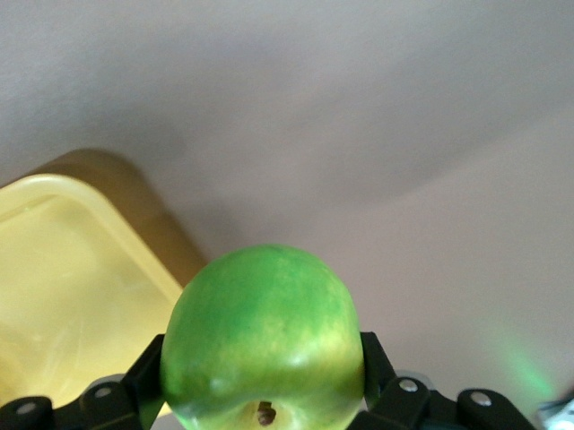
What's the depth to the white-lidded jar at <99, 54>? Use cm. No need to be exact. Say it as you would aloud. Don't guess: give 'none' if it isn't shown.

none

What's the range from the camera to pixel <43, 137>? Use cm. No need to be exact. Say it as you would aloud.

twenty-four centimetres

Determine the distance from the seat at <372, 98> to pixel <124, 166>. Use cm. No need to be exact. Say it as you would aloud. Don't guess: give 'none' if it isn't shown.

none

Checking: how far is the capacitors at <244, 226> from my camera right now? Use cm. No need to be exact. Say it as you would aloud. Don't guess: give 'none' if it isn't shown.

none

